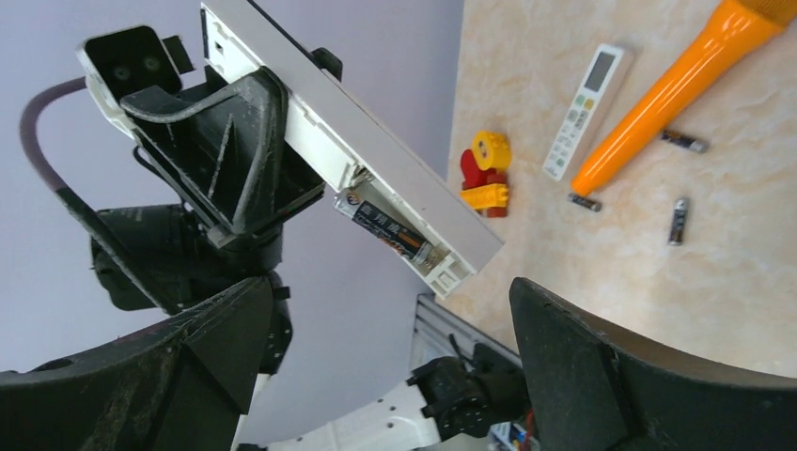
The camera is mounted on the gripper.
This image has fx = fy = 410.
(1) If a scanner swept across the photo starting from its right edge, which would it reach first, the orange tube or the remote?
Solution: The orange tube
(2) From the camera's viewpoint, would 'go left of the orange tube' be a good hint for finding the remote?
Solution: Yes
